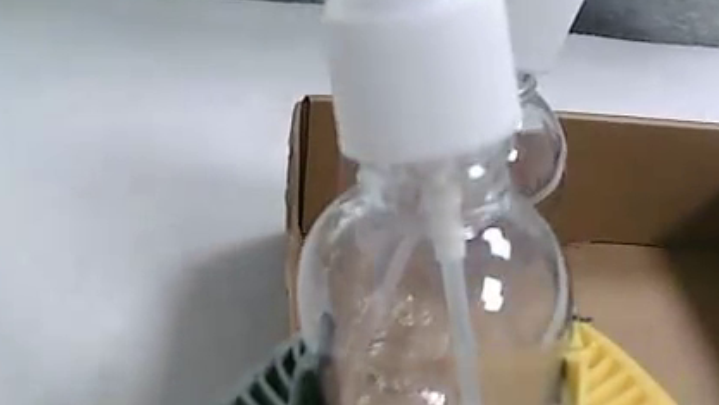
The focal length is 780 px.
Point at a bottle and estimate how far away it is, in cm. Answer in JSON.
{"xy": [435, 292], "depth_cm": 10.5}
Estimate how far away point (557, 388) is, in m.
0.12
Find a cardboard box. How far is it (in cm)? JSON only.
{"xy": [714, 261], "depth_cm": 30.1}
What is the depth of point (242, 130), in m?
0.32
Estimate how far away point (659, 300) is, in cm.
27.9
